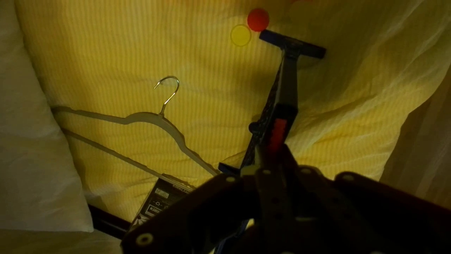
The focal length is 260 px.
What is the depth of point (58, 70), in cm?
46.2
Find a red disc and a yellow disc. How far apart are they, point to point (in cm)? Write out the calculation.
Red disc: at (257, 17), depth ≈ 37.4 cm
Yellow disc: at (240, 34), depth ≈ 39.0 cm
Difference in the image plane ≈ 3.1 cm
Depth difference = 39.0 - 37.4 = 1.6 cm
Distance = √(difference in the image plane² + depth difference²) = √(3.1² + 1.6²) = 3.5 cm
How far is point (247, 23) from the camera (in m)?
0.382
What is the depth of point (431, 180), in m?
1.391
